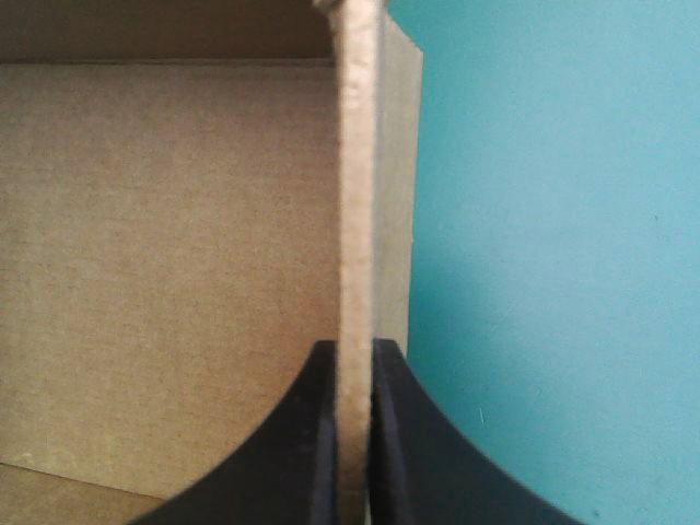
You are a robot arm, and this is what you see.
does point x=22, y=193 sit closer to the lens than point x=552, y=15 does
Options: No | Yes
Yes
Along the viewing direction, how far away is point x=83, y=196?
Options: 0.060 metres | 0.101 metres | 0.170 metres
0.170 metres
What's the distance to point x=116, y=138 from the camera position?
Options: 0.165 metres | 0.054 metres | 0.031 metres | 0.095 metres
0.165 metres
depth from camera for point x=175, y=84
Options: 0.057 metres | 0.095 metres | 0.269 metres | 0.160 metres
0.160 metres
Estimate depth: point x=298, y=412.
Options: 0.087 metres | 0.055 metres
0.087 metres
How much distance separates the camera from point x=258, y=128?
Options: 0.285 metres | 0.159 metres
0.159 metres
